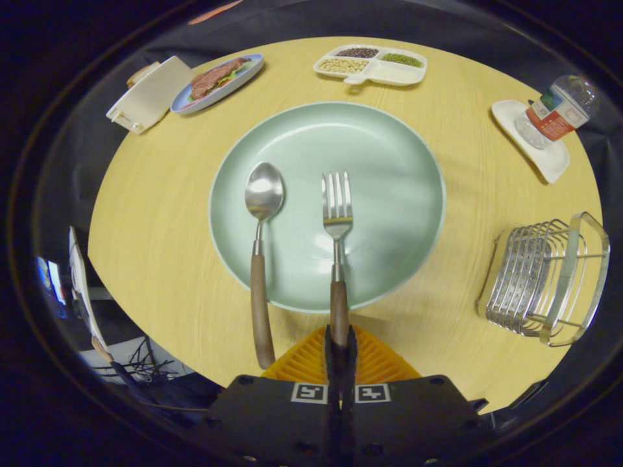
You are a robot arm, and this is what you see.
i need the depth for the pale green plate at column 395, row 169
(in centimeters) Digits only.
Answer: 16.6
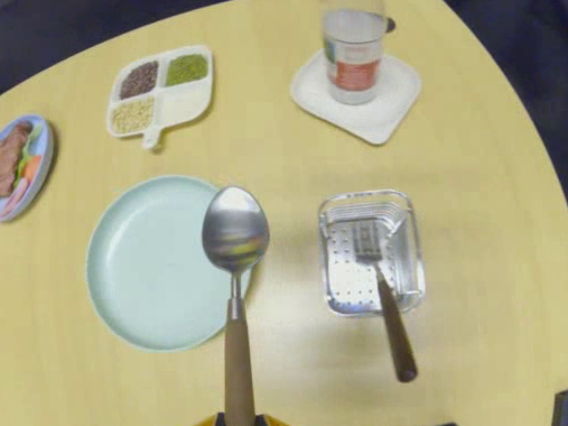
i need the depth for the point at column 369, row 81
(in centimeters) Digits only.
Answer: 36.6
